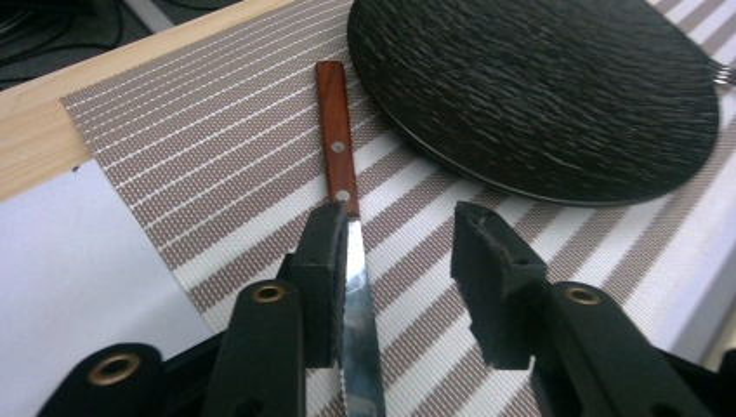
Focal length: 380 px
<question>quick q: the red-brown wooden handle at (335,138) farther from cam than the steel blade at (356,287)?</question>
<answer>Yes.</answer>
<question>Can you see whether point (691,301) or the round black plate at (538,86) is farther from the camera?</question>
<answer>The round black plate at (538,86).</answer>
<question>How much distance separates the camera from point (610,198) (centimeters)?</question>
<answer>~16 centimeters.</answer>
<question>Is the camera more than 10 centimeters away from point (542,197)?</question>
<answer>Yes.</answer>
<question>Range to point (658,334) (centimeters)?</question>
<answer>~16 centimeters.</answer>
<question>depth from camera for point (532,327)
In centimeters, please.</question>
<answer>~8 centimeters.</answer>
